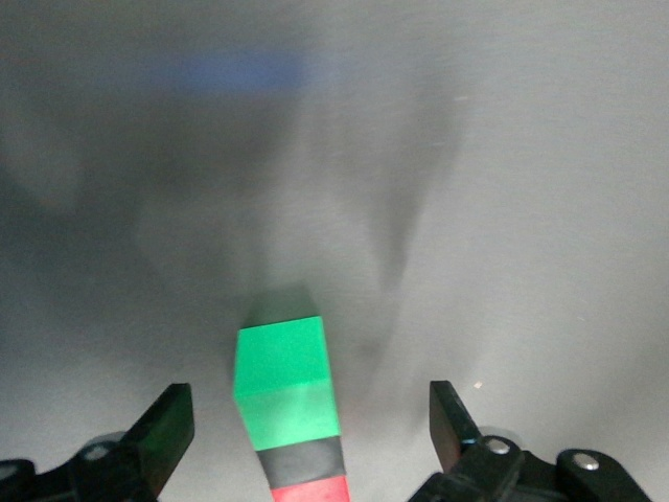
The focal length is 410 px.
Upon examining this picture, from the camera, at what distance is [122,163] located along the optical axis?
12.9cm

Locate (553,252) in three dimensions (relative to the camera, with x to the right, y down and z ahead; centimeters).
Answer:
(9.5, -0.1, 17.7)

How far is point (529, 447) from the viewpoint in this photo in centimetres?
27.3

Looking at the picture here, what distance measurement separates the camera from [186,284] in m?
0.158

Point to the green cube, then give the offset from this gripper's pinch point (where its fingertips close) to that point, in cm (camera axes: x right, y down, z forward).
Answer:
(282, 382), offset (-1.0, -1.7, -1.8)

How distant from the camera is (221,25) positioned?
0.367ft

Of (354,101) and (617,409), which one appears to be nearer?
(354,101)

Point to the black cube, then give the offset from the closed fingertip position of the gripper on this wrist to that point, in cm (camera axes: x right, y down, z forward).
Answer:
[303, 463], offset (-0.4, 2.6, 0.7)

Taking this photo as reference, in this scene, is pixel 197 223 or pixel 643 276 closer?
pixel 197 223

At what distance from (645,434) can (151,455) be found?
0.331 m

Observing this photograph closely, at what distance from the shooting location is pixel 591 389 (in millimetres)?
245

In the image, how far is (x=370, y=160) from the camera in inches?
5.54

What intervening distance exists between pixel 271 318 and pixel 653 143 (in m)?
0.166

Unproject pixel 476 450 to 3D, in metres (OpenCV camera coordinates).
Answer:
(0.036, 0.050, 0.104)

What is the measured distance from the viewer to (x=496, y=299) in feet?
0.618

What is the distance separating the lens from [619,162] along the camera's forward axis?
0.512 feet

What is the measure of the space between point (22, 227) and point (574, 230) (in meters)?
0.211

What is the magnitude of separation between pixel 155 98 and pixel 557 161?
142 millimetres

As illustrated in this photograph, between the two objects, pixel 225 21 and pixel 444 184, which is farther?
pixel 444 184
